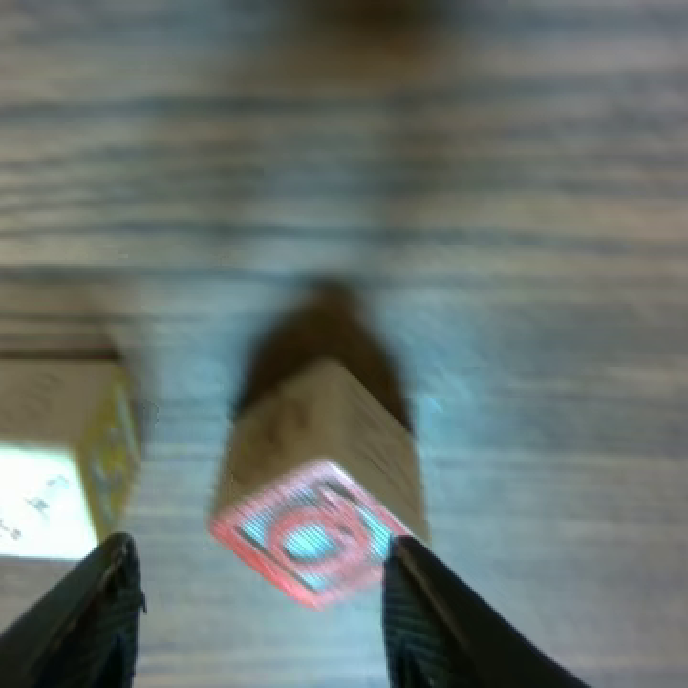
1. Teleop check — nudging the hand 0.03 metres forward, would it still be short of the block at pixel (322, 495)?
no
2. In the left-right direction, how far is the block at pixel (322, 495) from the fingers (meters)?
0.011 metres to the right
